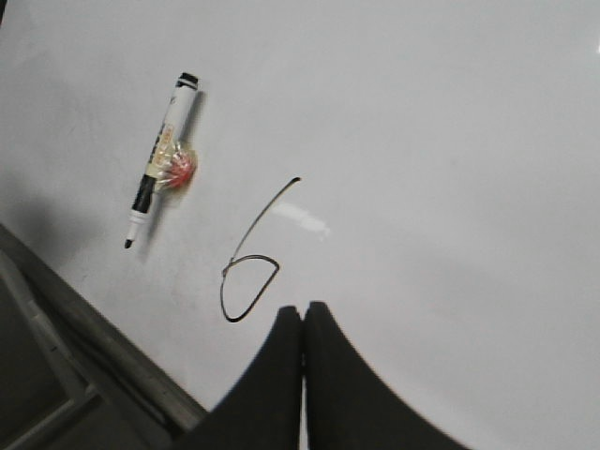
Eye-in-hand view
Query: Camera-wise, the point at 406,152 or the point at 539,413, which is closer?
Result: point at 539,413
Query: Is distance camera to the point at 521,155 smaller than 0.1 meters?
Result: No.
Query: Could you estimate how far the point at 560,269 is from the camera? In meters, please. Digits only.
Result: 0.206
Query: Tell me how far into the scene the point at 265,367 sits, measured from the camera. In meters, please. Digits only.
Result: 0.083
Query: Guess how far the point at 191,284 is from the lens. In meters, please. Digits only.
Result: 0.343
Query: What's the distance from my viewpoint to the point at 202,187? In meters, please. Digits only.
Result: 0.353
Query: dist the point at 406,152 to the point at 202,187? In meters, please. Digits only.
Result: 0.167
